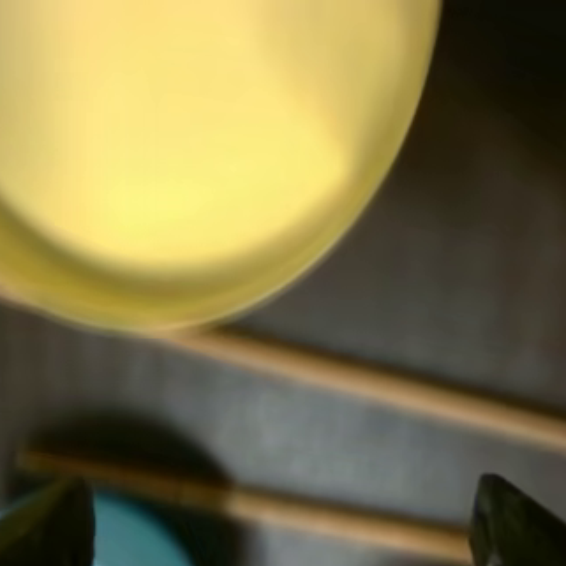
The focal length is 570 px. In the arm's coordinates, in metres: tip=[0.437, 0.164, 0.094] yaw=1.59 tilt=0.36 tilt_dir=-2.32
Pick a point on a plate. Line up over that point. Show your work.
Plate: pixel (150, 143)
Where the gripper would land: (355, 369)
Offset right in the picture: about -0.071 m
Offset up in the picture: about 0.072 m
Picture right, in the arm's axes = (cos(yaw), sin(yaw)) = (cos(1.59), sin(1.59)) = (-0.019, 1.000)
Picture up, in the arm's axes = (-sin(yaw), cos(yaw)) = (-1.000, -0.019)
Move = offset right * picture right + offset up * picture up = -0.071 * (-0.019, 1.000) + 0.072 * (-1.000, -0.019) = (-0.071, -0.072) m
Target = tip + move = (0.437, 0.164) + (-0.071, -0.072) = (0.366, 0.092) m
Length of the move = sqrt((-0.071)^2 + (-0.072)^2) = 0.101 m
Lined up already (within 0.02 m)? 0.101 >= 0.02, so no
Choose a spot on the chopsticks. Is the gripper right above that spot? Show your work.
Chopsticks: pixel (422, 397)
Where the gripper would land: (355, 369)
Offset right in the picture: about 0.022 m
Offset up in the picture: about -0.008 m
Picture right, in the arm's axes = (cos(yaw), sin(yaw)) = (cos(1.59), sin(1.59)) = (-0.019, 1.000)
Picture up, in the arm's axes = (-sin(yaw), cos(yaw)) = (-1.000, -0.019)
Move = offset right * picture right + offset up * picture up = 0.022 * (-0.019, 1.000) + (-0.008) * (-1.000, -0.019) = (0.008, 0.022) m
Target = tip + move = (0.437, 0.164) + (0.008, 0.022) = (0.445, 0.186) m
Length of the move = sqrt(0.008^2 + 0.022^2) = 0.023 m
Lined up (within 0.02 m)? 0.023 >= 0.02, so no
